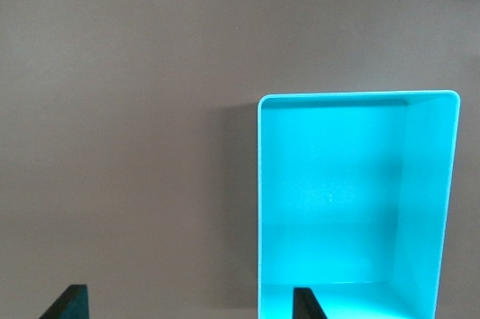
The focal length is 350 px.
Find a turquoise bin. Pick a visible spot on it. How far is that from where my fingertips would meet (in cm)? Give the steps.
Where the fingertips would meet: at (193, 293), depth ≈ 16.4 cm
Turquoise bin: at (355, 165), depth ≈ 52.9 cm
Ahead = object depth - fingertip depth = 52.9 - 16.4 = 36.5 cm
Right of the fingertips ≈ 22.2 cm
Down from the fingertips ≈ -6.1 cm
Total distance = √(ahead² + right² + down²) = √(36.5² + 22.2² + (-6.1)²) = 43.2 cm
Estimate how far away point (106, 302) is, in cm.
58.6
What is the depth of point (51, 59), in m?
0.51
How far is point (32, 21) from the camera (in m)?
0.49
